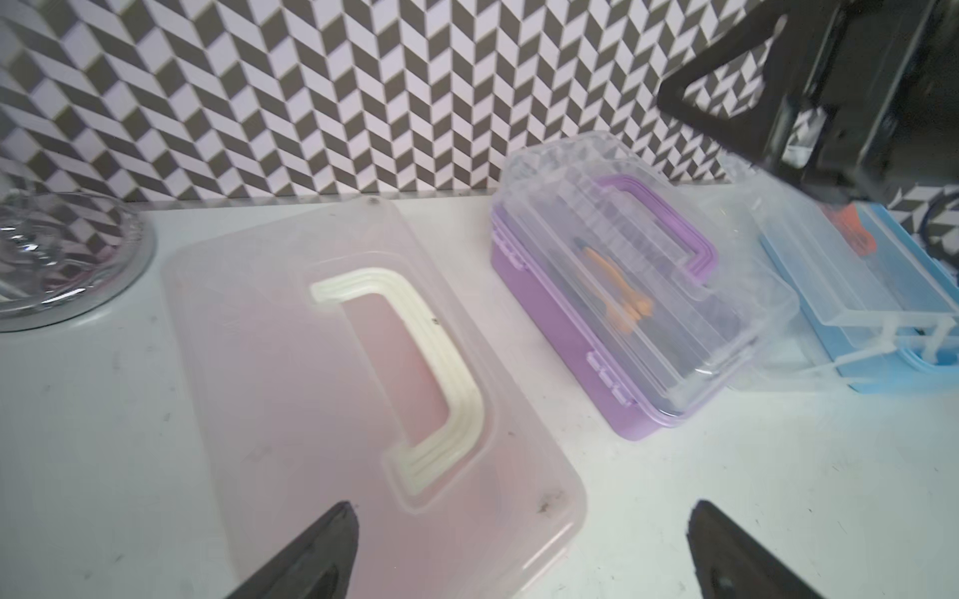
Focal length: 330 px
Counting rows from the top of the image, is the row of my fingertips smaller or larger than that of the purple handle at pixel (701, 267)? The row number is larger for the fingertips.
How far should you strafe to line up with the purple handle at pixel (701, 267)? Around 182 mm to the right.
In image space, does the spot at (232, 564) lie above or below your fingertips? In the photo, the spot at (232, 564) is below the fingertips.
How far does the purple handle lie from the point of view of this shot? Close to 298 mm.
